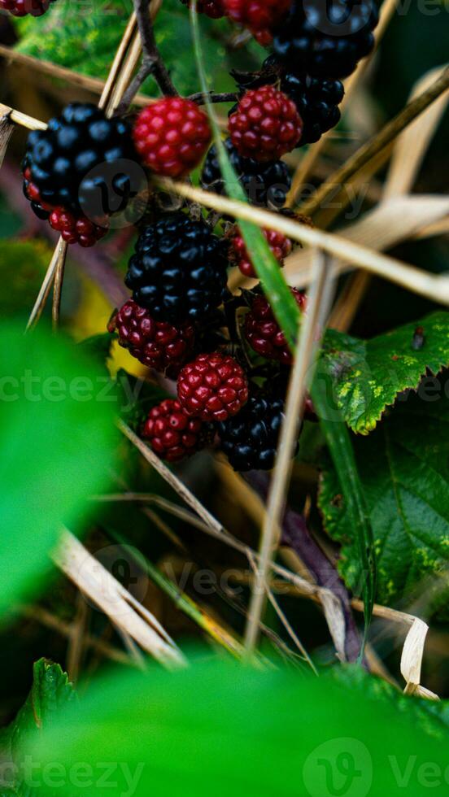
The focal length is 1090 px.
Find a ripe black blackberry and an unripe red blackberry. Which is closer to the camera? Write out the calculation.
Ripe black blackberry: pixel (84, 162), depth ≈ 17.6 cm
Unripe red blackberry: pixel (152, 338), depth ≈ 19.8 cm
Comparison: 17.6 < 19.8
Answer: ripe black blackberry
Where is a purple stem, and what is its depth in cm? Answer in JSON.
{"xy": [311, 560], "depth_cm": 23.6}
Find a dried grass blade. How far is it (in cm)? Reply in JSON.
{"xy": [287, 447], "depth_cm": 16.4}
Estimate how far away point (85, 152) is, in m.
0.177
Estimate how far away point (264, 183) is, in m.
0.192
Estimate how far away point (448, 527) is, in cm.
23.3
